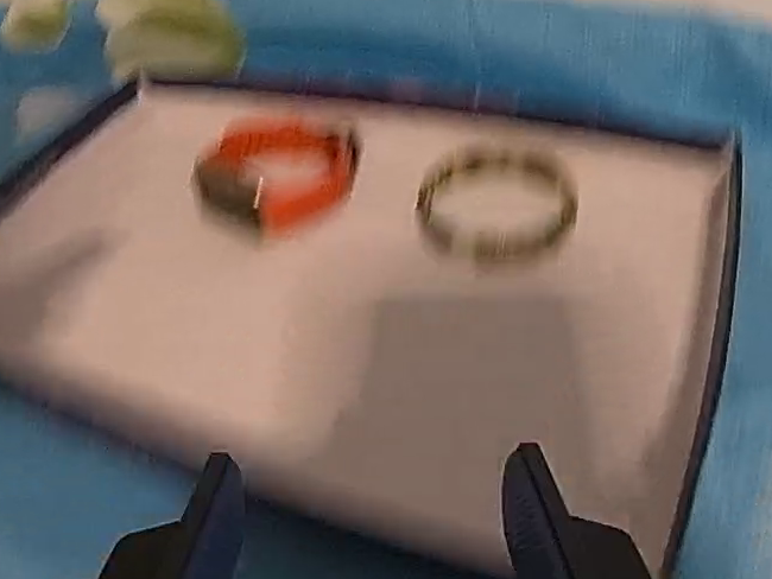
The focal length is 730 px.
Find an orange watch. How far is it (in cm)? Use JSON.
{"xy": [229, 184], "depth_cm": 28.1}
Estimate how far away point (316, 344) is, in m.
0.24
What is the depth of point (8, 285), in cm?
29.3
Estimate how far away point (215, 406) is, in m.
0.23
